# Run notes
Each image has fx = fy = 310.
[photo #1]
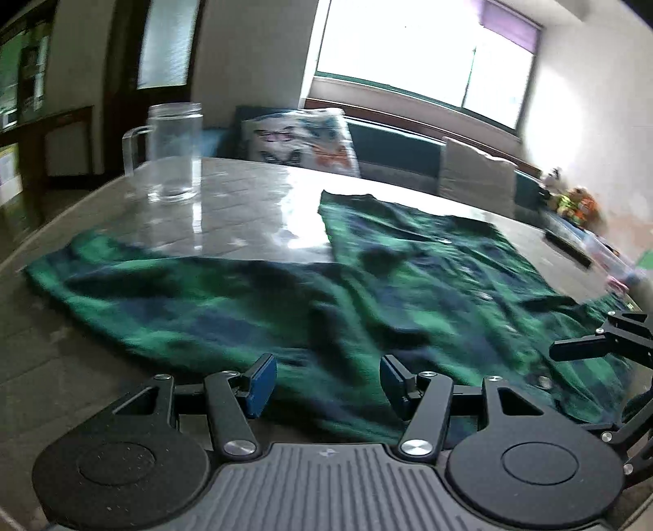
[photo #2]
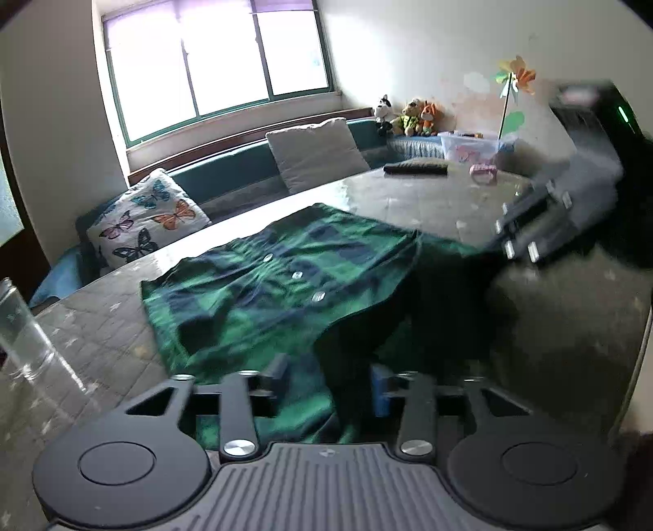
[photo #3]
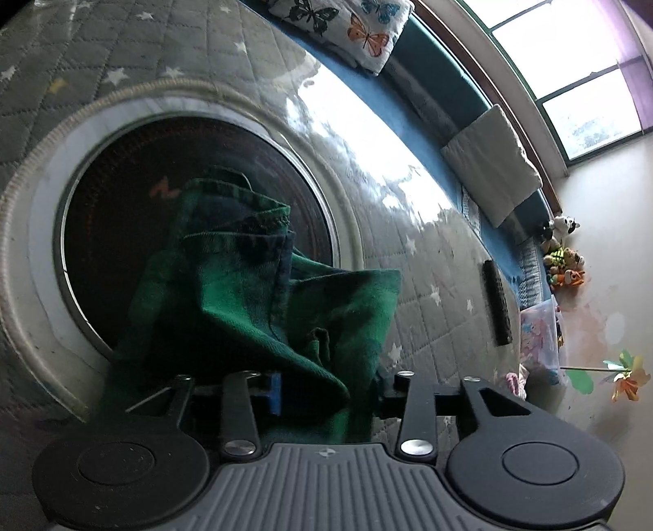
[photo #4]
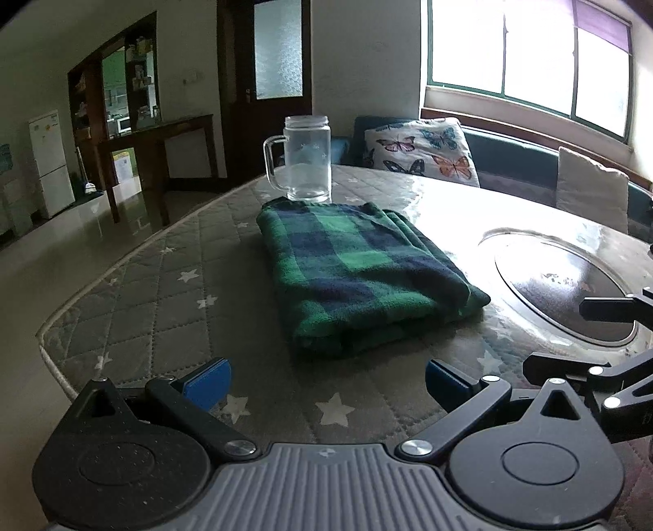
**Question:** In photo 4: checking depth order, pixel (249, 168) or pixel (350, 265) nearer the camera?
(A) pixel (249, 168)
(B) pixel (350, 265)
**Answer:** (B)

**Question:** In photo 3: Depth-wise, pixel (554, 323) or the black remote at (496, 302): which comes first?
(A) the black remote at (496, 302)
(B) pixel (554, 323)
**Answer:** (A)

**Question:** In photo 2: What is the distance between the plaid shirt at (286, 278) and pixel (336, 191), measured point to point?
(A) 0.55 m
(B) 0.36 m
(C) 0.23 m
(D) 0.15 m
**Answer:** (B)

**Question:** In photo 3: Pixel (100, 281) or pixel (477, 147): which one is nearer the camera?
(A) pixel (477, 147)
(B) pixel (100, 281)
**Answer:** (B)

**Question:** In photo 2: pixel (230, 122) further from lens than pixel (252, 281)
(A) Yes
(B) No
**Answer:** (A)

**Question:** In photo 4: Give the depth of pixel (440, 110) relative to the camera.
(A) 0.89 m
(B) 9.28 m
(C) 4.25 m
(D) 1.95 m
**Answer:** (D)

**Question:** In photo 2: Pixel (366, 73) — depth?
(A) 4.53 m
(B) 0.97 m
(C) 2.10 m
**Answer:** (C)

